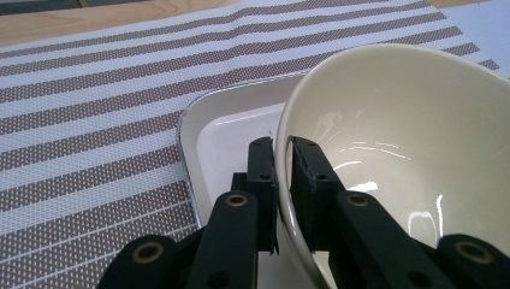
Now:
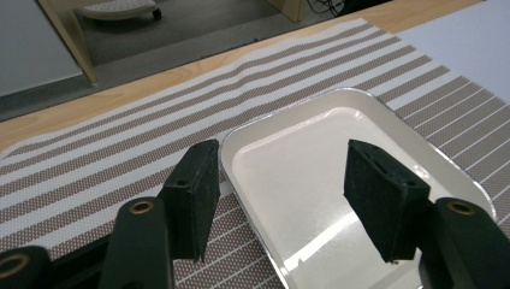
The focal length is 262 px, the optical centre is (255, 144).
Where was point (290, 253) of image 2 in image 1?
hidden
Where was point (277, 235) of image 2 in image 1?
hidden
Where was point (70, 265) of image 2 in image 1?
on the gripper
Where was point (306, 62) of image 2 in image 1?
[323, 22]
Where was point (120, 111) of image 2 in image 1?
[72, 40]
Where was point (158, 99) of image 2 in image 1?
[124, 34]
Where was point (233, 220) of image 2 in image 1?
[183, 215]
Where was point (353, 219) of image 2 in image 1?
hidden
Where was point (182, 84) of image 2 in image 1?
[160, 21]
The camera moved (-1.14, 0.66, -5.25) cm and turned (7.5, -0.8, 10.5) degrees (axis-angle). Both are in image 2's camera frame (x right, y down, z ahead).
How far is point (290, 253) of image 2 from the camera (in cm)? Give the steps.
Same point in image 1: hidden, so can't triangulate
Depth ≈ 16.5 cm
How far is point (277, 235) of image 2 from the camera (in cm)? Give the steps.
Same point in image 1: hidden, so can't triangulate
Depth ≈ 17.2 cm
